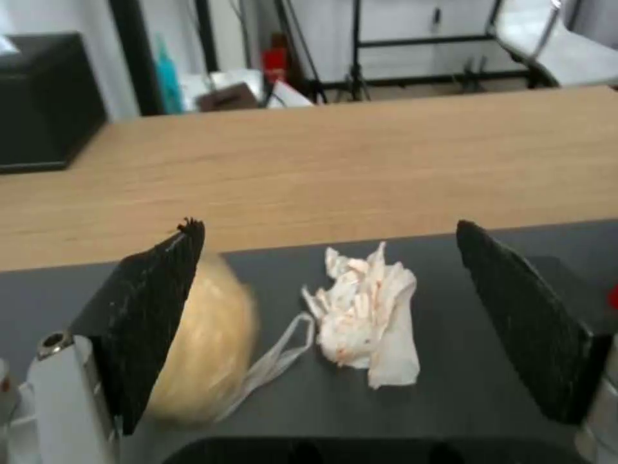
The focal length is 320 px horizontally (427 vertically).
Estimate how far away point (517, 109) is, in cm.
45.5
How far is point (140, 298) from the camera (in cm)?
8.3
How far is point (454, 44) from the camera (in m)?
2.648
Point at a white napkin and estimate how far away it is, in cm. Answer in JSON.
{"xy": [364, 318], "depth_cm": 21.6}
